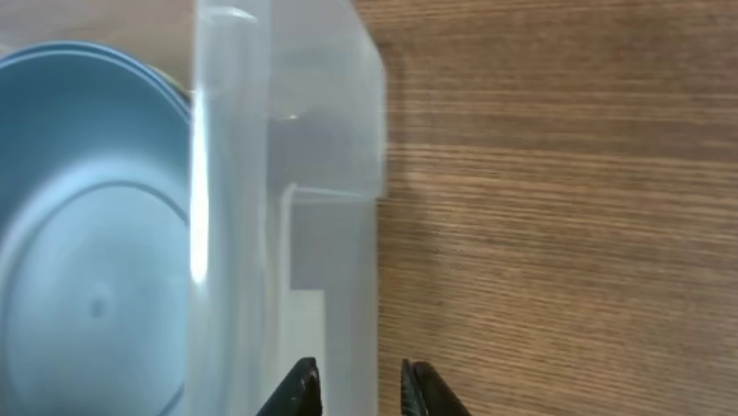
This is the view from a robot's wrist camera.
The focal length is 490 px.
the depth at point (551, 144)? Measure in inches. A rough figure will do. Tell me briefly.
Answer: The range from the camera to point (551, 144) is 8 in.
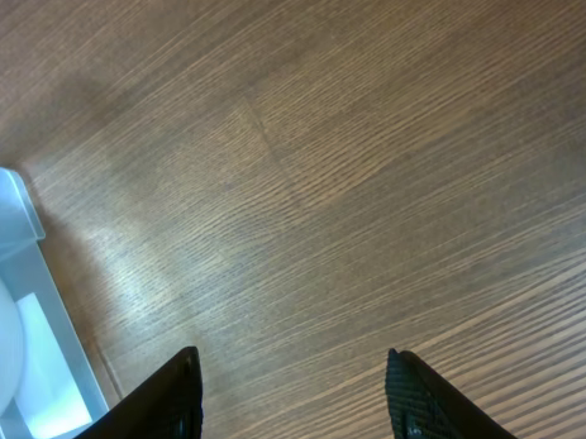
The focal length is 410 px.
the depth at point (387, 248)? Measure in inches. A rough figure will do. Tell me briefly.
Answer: The range from the camera to point (387, 248) is 11 in.
